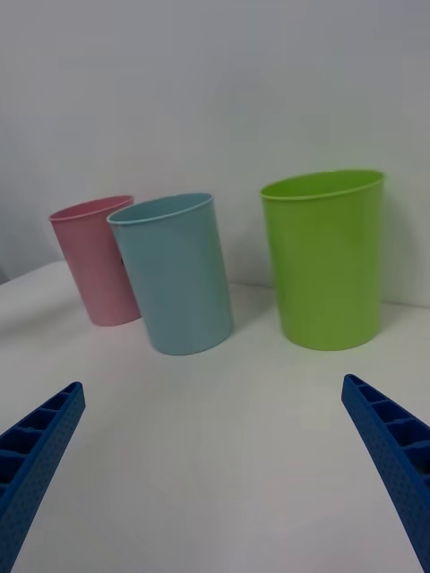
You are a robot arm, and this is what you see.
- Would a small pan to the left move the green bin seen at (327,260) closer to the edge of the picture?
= yes
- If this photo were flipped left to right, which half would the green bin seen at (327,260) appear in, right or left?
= left
